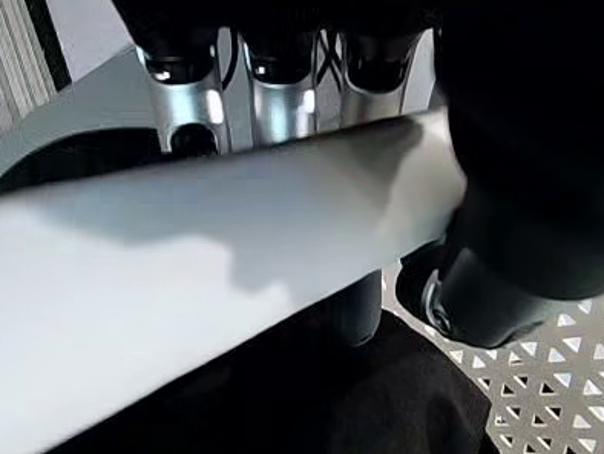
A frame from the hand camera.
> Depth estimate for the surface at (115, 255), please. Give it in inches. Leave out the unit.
2.6
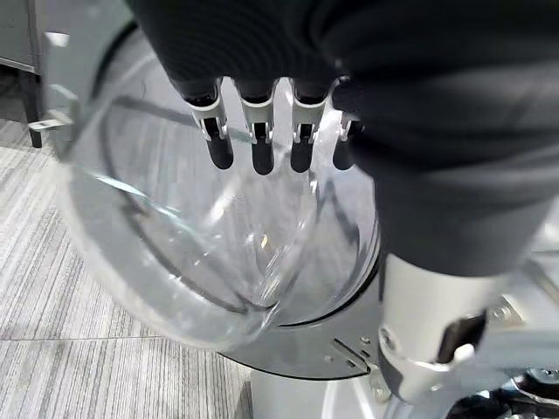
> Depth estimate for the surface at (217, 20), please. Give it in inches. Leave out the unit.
2.5
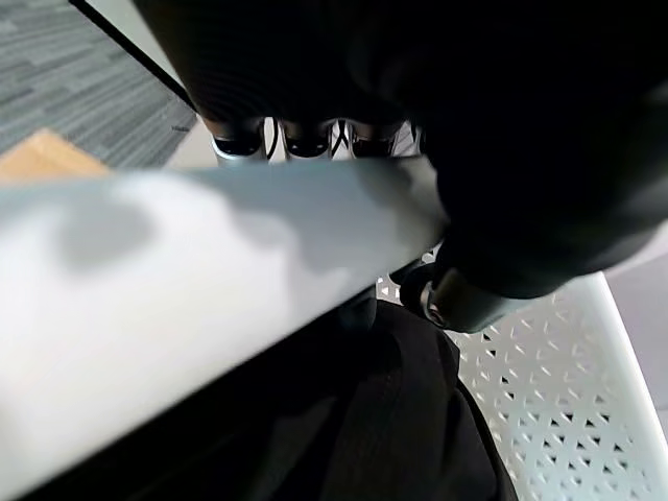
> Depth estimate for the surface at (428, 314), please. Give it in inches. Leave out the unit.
4.2
